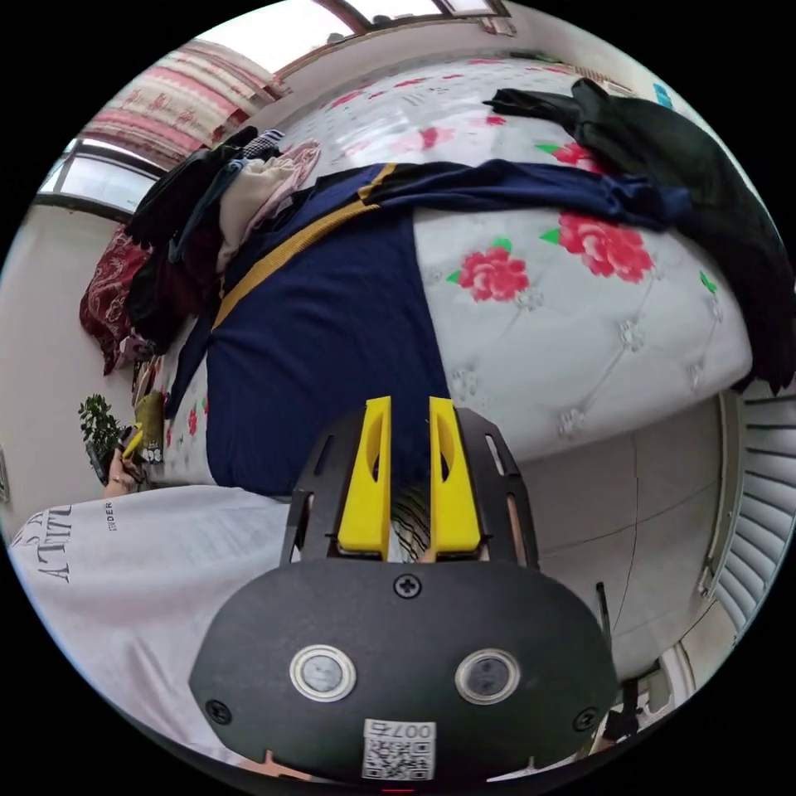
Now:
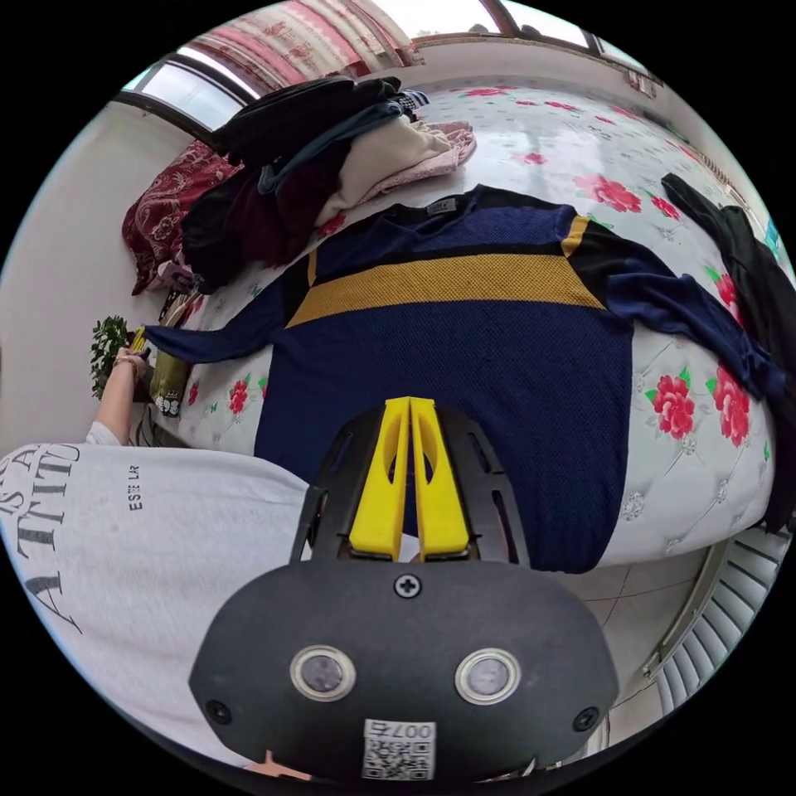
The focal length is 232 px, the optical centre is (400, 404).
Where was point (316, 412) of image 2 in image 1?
[229, 406]
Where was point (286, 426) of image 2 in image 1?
[218, 426]
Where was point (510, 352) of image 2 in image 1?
[319, 306]
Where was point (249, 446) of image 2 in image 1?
[203, 456]
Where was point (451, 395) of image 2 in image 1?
[289, 355]
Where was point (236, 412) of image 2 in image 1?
[193, 434]
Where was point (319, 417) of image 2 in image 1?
[231, 408]
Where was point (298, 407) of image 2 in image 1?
[221, 408]
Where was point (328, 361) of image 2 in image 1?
[230, 367]
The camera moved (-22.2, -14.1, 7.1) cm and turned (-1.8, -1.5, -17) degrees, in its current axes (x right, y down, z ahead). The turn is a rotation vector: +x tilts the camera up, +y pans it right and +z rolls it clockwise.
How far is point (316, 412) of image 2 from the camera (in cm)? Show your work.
Match in image 1: (229, 406)
Lens distortion: too large to triangulate
Depth by eye ≈ 40.5 cm
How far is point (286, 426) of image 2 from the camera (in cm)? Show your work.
Match in image 1: (218, 426)
Lens distortion: too large to triangulate
Depth by eye ≈ 43.2 cm
